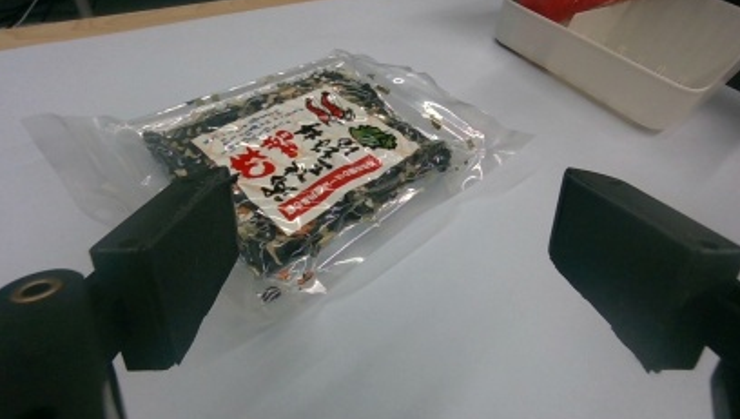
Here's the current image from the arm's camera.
Determine the distance from the tub located at [601, 71] to the packet located at [303, 167]. Report lengths in cm. 31.8 centimeters
So how much further back is the tub located at [601, 71] than the packet located at [303, 167], then? Report lengths in cm. 13.2 centimeters
Quick check: how far is pixel [472, 332] from pixel [258, 135]? Report lengths in cm. 18.2 centimeters
Can you tell me which is farther away, pixel [583, 9] or pixel [472, 332]? pixel [583, 9]
I'm trying to tell which is farther from the camera, pixel [470, 64] or pixel [699, 407]. pixel [470, 64]
How far is pixel [699, 407] located from pixel [583, 9]? Report lengths in cm. 36.5 centimeters
